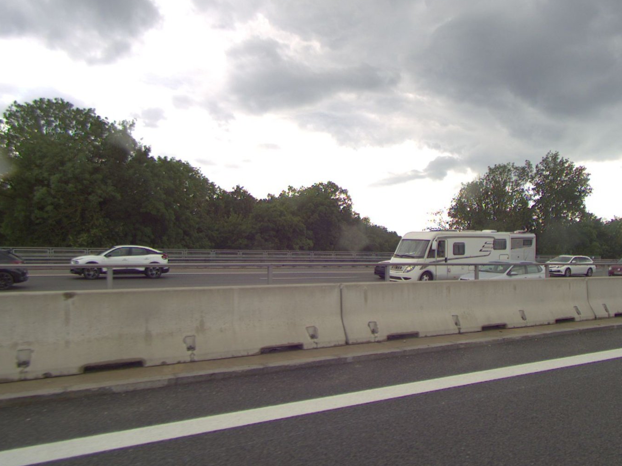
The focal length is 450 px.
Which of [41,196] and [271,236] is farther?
[271,236]

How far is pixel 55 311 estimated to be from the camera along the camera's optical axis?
480 centimetres

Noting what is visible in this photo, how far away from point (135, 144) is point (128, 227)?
1115 cm

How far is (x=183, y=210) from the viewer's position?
170 feet

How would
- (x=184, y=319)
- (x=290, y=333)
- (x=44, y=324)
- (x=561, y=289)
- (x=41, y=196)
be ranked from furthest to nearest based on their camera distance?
(x=41, y=196) → (x=561, y=289) → (x=290, y=333) → (x=184, y=319) → (x=44, y=324)

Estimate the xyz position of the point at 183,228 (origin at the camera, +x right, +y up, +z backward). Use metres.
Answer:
(-15.14, 0.49, -54.15)

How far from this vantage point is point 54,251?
2675cm

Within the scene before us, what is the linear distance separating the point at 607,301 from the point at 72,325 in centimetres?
1013

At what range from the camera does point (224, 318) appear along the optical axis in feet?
18.6

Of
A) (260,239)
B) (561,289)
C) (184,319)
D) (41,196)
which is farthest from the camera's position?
(260,239)

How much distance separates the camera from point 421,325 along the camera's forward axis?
7041 millimetres

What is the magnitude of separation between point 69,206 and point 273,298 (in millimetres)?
42151

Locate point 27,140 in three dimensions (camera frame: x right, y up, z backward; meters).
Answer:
(-26.39, 8.23, -42.89)

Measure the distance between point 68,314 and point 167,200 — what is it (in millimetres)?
49880

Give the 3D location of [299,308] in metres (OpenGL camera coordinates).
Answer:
(-0.16, -0.99, -6.16)

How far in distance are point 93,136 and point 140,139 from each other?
16.1 meters

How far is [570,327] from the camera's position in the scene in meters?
8.05

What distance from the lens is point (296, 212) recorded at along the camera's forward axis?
256ft

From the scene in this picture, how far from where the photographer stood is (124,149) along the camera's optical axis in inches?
1765

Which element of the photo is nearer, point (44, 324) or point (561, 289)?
point (44, 324)

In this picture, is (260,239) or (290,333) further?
(260,239)

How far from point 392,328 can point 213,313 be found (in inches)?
108

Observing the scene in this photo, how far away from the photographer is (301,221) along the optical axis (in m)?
75.1
